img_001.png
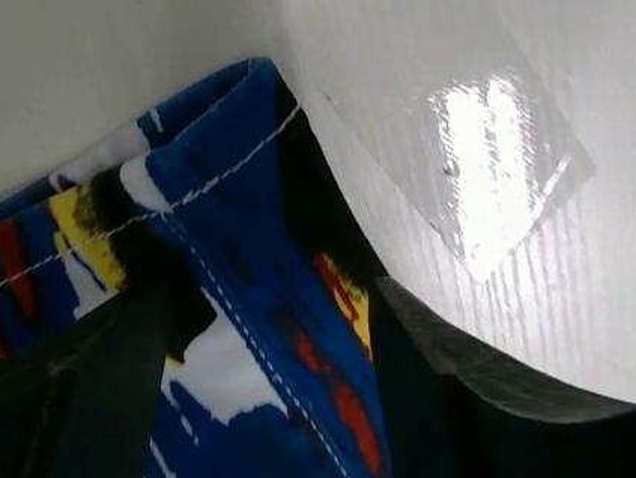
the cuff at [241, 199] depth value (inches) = 6
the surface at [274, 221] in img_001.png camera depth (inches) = 6
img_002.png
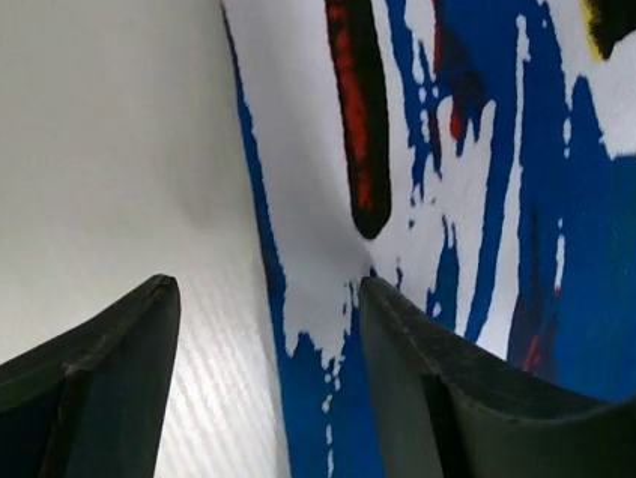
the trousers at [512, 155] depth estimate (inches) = 6
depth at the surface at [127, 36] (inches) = 6
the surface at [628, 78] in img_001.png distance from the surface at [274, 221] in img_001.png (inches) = 4
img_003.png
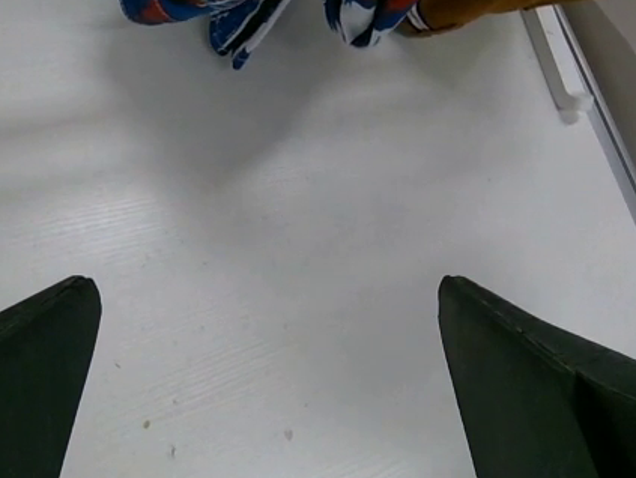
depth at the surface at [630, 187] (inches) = 28
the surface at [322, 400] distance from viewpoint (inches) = 19
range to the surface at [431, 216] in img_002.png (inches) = 6
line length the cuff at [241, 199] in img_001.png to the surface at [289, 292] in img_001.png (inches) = 1
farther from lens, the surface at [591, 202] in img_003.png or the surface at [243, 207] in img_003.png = surface at [591, 202] in img_003.png
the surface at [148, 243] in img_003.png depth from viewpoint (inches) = 18
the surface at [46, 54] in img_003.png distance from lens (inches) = 18
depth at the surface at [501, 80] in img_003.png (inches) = 25
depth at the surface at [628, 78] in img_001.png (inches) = 6
